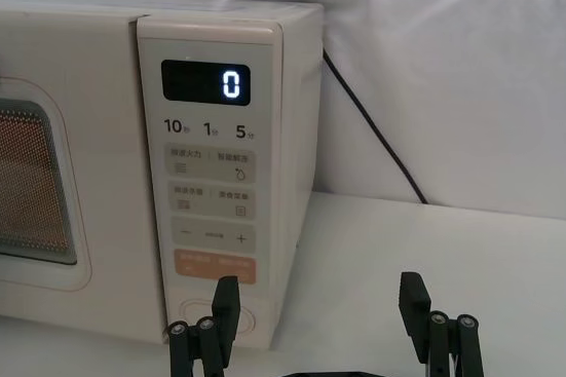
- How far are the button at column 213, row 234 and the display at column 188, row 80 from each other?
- about 10.4 cm
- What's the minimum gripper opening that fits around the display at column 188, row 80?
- about 2.3 cm
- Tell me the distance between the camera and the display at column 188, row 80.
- about 23.3 cm
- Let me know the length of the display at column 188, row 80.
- about 5.1 cm
